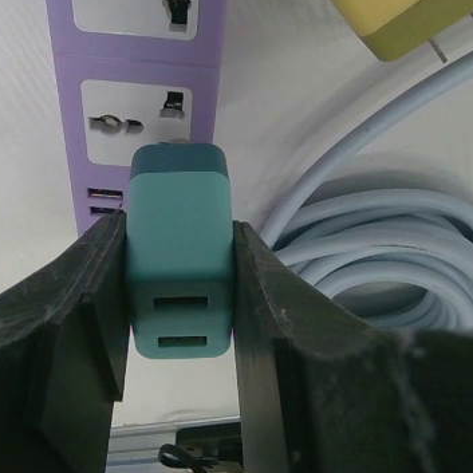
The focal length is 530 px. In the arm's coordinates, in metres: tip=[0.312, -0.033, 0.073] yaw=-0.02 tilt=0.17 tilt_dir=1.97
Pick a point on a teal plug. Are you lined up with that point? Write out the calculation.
Teal plug: at (181, 275)
Where the gripper would land: (184, 226)
Error right in the image ≈ 0.003 m
Error up in the image ≈ 0.011 m, ignoring height (the point only appears below the landing spot because of the viewpoint)
Image right, in the arm's axes = (cos(yaw), sin(yaw)) = (cos(-0.02), sin(-0.02)) = (1.000, -0.020)
Image up, in the arm's axes = (-sin(yaw), cos(yaw)) = (0.020, 1.000)
Move = error right × image right + error up × image up = 0.003 × (1.000, -0.020) + 0.011 × (0.020, 1.000) = (0.003, 0.011) m
Target = tip + move = (0.312, -0.033) + (0.003, 0.011) = (0.315, -0.022) m
Distance to move = √(0.003² + 0.011²) = 0.011 m
Lined up (within 0.02 m)? 0.011 < 0.02, so yes
